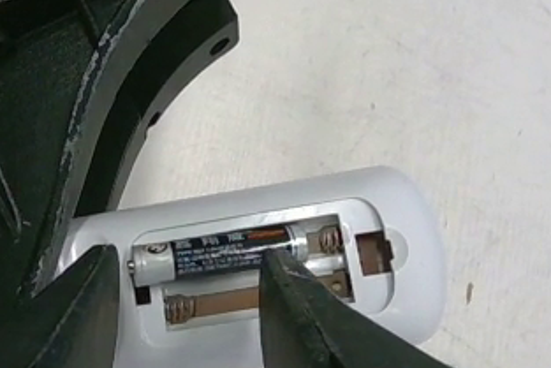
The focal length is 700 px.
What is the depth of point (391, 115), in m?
0.422
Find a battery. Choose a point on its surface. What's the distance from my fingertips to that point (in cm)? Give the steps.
Where the fingertips would meet: pixel (186, 268), depth ≈ 14.9 cm
Battery: pixel (233, 252), depth ≈ 16.7 cm
Ahead = object depth − fingertip depth = 16.7 − 14.9 = 1.8 cm
Right of the fingertips ≈ 1.1 cm
Down from the fingertips ≈ -0.1 cm
Distance = √(ahead² + right² + down²) = √(1.8² + 1.1² + (-0.1)²) = 2.1 cm
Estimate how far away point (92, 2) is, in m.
0.167
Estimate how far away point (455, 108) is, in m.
0.433
